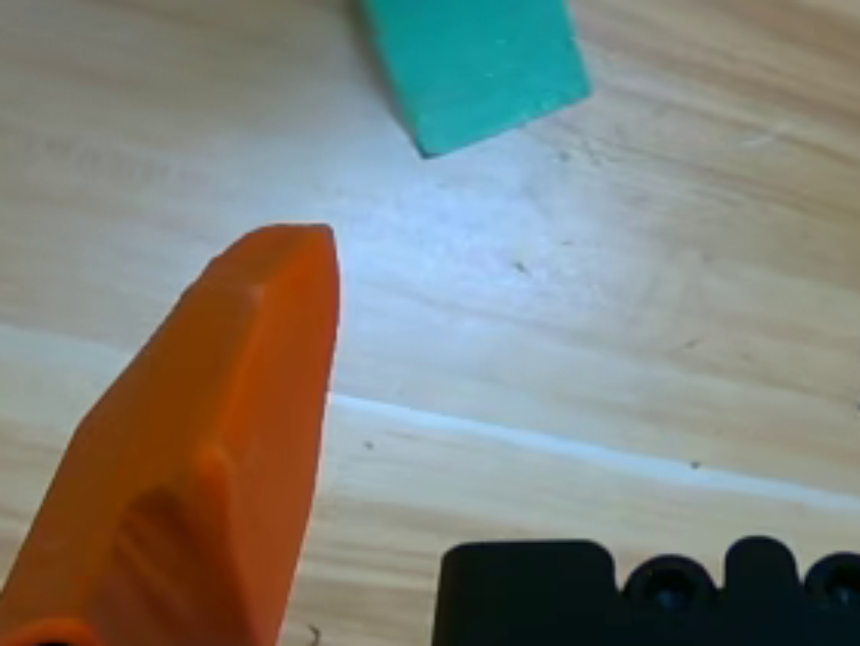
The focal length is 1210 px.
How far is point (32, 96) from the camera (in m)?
0.273
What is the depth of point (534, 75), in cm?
26.2
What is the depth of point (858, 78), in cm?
33.1
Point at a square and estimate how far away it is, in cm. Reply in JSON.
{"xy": [466, 16], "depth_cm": 25.6}
